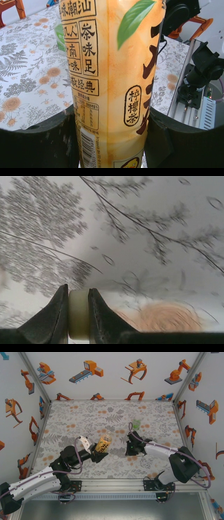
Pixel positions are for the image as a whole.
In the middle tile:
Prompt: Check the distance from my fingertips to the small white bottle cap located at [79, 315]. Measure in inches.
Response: 0.8 in.

